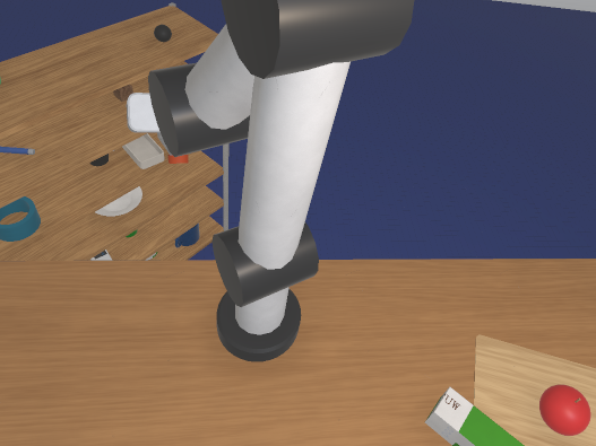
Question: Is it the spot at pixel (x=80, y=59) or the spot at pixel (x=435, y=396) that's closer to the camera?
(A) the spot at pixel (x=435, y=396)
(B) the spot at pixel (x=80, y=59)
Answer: (A) the spot at pixel (x=435, y=396)

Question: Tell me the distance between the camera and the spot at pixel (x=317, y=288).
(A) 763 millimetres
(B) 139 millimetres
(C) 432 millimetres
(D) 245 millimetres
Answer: (A) 763 millimetres

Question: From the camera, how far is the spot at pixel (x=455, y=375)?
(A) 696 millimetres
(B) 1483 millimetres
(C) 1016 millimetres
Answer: (A) 696 millimetres

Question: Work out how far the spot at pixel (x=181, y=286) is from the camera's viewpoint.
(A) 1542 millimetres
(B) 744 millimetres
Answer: (B) 744 millimetres

